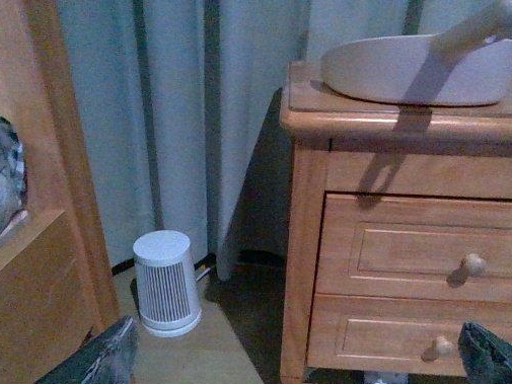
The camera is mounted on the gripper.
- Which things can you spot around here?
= I can see a wooden chest of drawers, a pale pan-like object, a white slatted cylinder, blue curtains and part of some wooden furniture on the left.
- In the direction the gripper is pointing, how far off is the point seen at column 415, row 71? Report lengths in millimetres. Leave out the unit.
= 339
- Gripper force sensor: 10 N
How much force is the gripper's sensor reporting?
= 10 N
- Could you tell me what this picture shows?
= It shows a corner of a room where a white slatted cylinder stands on the floor in front of a curtain, beside wooden furniture.
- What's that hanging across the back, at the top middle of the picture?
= A light blue curtain
